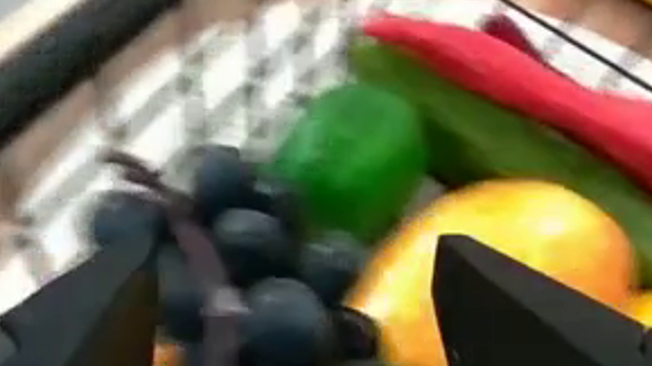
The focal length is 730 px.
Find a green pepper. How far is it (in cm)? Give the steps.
Pixel: (346, 159)
Endpoints: (297, 123), (409, 198)
Apparent size = √((409 - 297)² + (198 - 123)²) = 135 px
Physical size ≈ 4.4 cm
Depth = focal length × physical size / apparent size = 730 × 4.4 / 135 = 23.8 cm
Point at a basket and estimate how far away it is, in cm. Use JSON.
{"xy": [165, 55], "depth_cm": 29.5}
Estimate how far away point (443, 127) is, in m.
0.250
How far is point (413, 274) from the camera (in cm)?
19.8
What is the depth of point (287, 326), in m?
0.145
